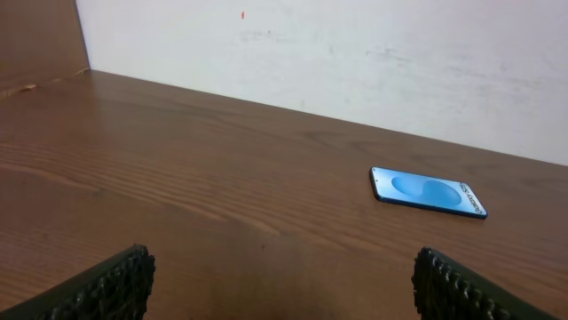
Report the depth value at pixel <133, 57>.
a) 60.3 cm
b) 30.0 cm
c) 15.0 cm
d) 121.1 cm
a

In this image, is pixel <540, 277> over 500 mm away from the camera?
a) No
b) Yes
a

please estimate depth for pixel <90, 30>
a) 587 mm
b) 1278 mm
a

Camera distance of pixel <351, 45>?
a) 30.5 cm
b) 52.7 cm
b

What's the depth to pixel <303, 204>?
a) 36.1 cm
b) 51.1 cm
a

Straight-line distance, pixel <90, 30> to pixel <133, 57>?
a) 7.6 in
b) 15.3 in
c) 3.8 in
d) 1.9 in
c

